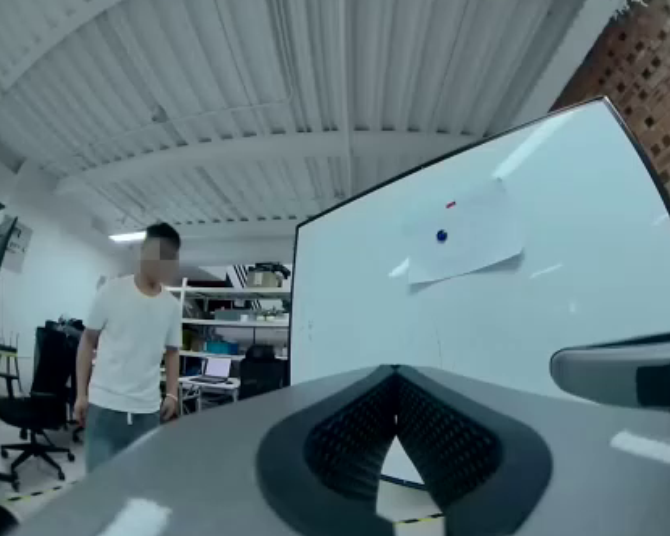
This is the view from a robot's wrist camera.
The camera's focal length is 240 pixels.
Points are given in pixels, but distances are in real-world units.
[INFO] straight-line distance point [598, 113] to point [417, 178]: 520 millimeters
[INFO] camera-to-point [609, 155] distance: 275 millimeters
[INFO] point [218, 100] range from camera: 1540 millimeters
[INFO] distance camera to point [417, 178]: 652 millimeters
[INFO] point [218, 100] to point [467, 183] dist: 1870 millimeters
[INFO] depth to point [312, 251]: 937 millimeters
